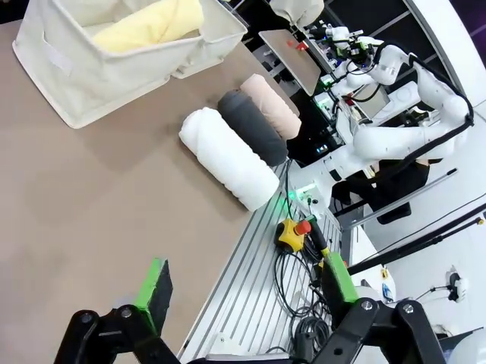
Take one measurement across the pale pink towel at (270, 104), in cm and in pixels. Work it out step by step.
Actual size ≈ 21.5 cm
Endpoints: (248, 78), (296, 135)
Size in pixels = √((296 - 248)² + (135 - 78)²) = 75 px
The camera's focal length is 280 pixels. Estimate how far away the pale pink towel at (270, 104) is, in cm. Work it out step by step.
Distance = focal length · actual size / size in pixels = 280 · 21.5 / 75 = 80.3 cm
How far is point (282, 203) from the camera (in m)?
0.941
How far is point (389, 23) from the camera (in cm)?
301.4
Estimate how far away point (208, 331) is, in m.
0.507
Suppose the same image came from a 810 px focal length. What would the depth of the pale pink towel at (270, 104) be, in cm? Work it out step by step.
Distance = focal length · actual size / size in pixels = 810 · 21.5 / 75 = 232.2 cm
